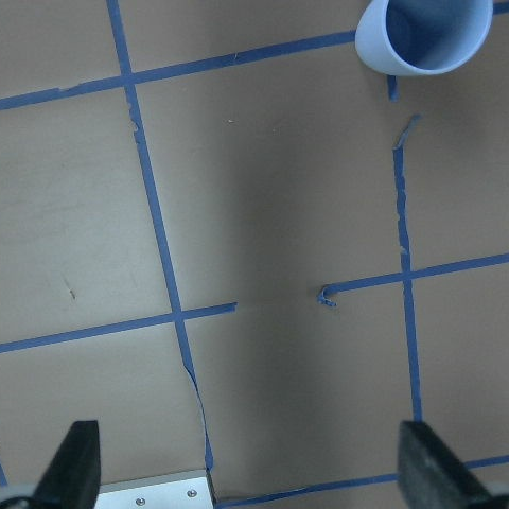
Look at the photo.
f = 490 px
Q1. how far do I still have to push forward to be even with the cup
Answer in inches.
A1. 12.8 inches

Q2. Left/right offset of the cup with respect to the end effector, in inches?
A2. 6.9 inches to the right

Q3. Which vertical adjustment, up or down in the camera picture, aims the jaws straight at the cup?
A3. Up

